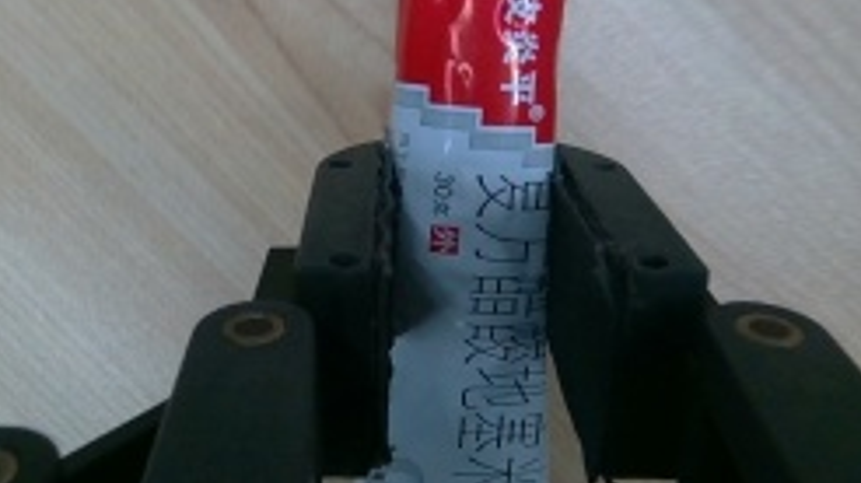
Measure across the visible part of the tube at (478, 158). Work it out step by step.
Physical size: about 2.0 cm
Endpoints: (393, 155), (550, 161)
Apparent size = sqrt((550 - 393)^2 + (161 - 155)^2) = 157 px
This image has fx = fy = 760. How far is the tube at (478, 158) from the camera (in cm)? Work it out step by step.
Depth = focal length * physical size / apparent size = 760 * 2.0 / 157 = 9.7 cm
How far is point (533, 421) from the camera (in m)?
0.097
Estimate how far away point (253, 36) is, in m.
0.141
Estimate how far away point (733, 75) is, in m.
0.137
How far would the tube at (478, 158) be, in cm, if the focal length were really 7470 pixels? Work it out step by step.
Depth = focal length * physical size / apparent size = 7470 * 2.0 / 157 = 95.2 cm
